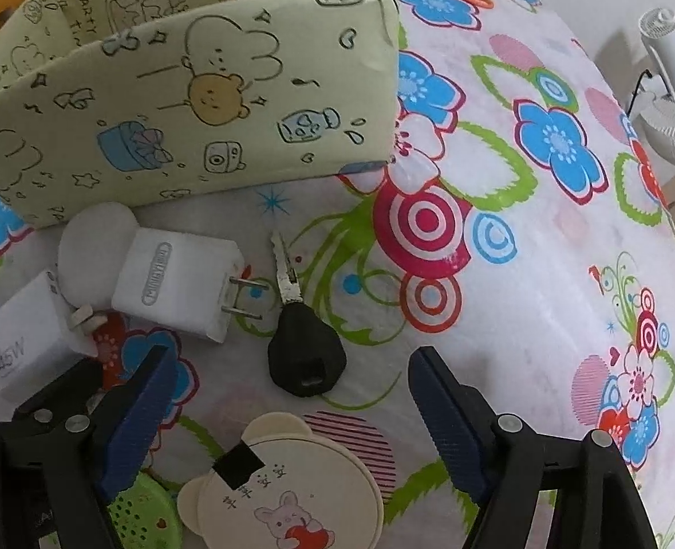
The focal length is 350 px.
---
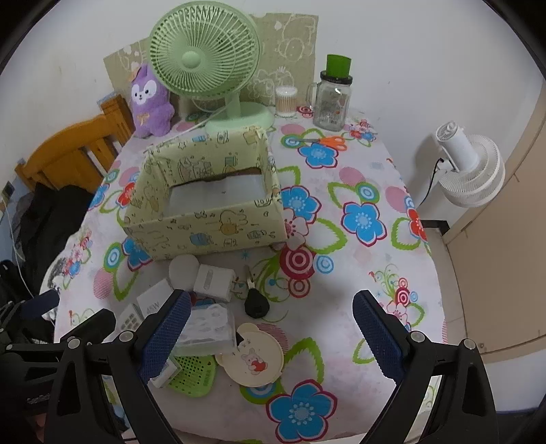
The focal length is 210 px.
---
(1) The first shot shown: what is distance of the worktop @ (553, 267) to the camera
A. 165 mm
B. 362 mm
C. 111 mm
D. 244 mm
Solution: A
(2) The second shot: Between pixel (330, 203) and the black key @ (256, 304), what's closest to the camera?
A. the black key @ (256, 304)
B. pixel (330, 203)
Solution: A
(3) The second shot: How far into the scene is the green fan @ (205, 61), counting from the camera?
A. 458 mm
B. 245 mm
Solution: B
